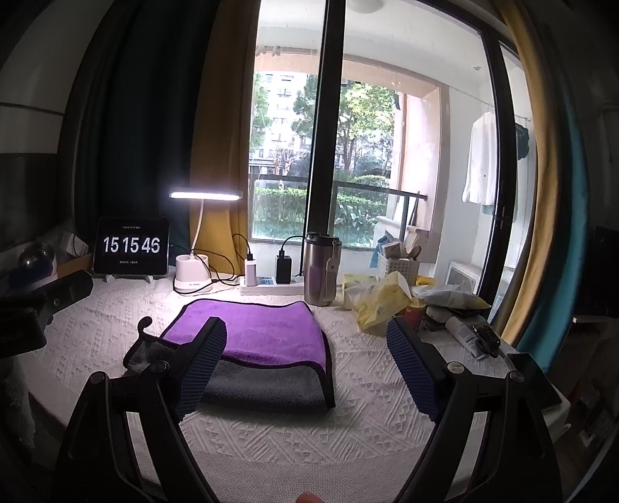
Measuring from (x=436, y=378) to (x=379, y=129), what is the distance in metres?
2.62

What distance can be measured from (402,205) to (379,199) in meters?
0.26

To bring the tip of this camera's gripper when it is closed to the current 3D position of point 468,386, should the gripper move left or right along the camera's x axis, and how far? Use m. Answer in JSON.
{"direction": "right", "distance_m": 0.056}

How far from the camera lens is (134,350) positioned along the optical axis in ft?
0.85

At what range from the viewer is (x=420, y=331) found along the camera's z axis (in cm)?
44.4

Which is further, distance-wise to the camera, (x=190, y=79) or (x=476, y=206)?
(x=476, y=206)

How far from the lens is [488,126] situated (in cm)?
124.3

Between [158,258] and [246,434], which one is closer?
[246,434]

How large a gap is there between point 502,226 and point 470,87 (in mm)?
2159

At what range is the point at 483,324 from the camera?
0.42m

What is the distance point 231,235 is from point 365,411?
1.688 ft

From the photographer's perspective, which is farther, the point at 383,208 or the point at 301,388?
the point at 383,208

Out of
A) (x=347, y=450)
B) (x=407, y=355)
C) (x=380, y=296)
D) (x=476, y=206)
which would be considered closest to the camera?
(x=407, y=355)

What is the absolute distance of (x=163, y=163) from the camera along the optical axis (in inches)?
21.91

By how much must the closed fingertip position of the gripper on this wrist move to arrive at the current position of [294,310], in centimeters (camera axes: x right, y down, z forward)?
(-2.5, 8.4, 36.7)

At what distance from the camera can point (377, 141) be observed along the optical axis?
2.25 metres

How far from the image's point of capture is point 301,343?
0.40 meters

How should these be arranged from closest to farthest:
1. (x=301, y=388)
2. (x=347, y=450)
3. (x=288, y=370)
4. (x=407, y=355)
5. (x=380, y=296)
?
(x=407, y=355)
(x=347, y=450)
(x=301, y=388)
(x=288, y=370)
(x=380, y=296)

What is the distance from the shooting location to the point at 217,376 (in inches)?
10.89

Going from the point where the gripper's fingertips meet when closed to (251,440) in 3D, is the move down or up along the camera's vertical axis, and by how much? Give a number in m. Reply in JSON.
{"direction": "down", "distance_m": 0.171}

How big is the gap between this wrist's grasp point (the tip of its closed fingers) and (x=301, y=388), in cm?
19.8

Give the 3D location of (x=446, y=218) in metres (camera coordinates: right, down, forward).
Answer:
(1.426, -0.347, 2.106)

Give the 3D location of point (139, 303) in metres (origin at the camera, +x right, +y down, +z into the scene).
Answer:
(-0.380, 0.115, 0.437)

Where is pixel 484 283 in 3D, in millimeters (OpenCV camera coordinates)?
(817, 141, 860)

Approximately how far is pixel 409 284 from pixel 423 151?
2.26m

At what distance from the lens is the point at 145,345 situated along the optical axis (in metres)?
0.28

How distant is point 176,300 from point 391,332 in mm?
514
